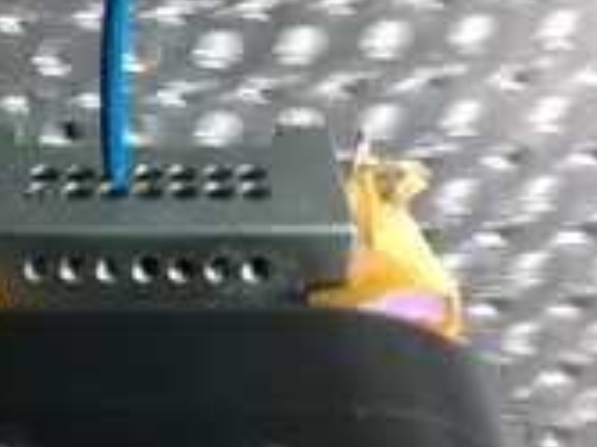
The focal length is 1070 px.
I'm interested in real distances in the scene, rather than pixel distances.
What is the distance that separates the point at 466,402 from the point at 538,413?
0.232m

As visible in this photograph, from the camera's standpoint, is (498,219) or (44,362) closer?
(44,362)

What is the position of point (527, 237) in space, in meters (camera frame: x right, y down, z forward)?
(0.057, 0.004, 0.288)

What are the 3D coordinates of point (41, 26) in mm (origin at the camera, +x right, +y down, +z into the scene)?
(-64, -49, 263)

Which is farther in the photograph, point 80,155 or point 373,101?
point 373,101

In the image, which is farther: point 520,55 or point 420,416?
point 520,55

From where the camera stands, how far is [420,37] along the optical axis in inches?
10.59

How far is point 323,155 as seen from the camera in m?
0.139

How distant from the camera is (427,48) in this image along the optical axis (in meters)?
0.270

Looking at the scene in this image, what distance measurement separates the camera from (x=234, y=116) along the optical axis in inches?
10.77

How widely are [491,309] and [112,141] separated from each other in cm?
18.0

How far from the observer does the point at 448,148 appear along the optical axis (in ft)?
0.916

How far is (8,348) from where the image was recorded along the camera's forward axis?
8.2cm

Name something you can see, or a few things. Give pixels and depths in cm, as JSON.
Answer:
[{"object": "connector", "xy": [155, 202], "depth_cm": 12.9}]

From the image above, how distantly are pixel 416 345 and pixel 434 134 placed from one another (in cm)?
19.3

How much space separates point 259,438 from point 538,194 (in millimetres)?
218

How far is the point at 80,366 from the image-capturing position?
0.081 meters

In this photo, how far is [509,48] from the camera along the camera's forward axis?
0.271 metres
